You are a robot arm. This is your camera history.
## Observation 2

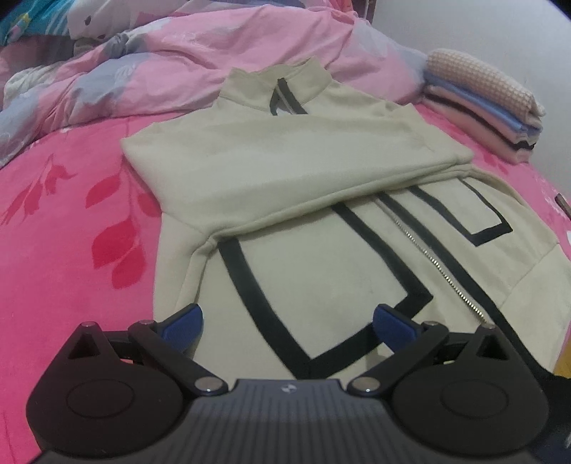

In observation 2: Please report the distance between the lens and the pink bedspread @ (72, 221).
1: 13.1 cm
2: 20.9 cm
2
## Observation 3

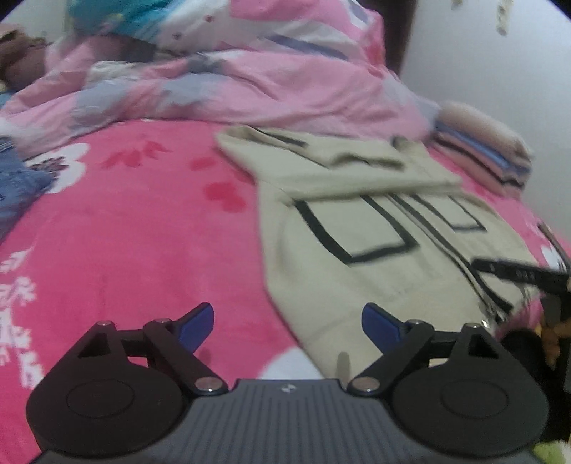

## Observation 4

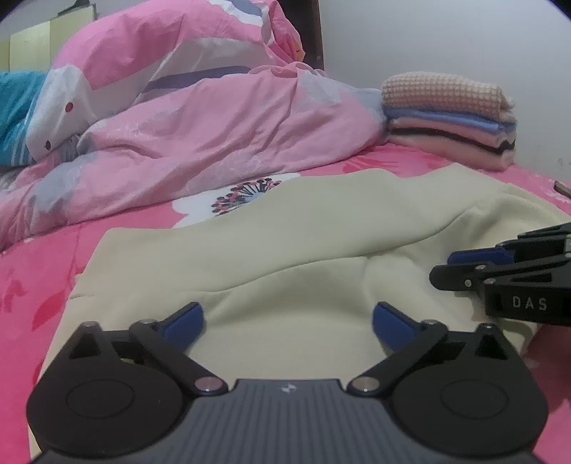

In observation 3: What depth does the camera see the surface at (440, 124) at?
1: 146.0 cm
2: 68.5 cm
2
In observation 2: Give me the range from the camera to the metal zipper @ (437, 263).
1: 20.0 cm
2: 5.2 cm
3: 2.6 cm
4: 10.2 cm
1
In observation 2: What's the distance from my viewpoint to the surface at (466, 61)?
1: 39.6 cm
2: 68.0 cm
1
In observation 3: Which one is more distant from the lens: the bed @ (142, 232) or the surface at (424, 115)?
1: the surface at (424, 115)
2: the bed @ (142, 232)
1
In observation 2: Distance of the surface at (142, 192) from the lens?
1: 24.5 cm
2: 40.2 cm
1
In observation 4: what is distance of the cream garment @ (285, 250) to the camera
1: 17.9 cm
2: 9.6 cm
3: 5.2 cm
1
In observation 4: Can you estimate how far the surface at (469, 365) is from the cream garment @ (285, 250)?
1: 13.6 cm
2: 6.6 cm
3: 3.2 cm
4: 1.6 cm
1
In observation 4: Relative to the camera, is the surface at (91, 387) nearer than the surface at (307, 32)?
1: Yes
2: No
1
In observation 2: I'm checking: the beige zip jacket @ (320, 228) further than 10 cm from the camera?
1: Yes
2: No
1
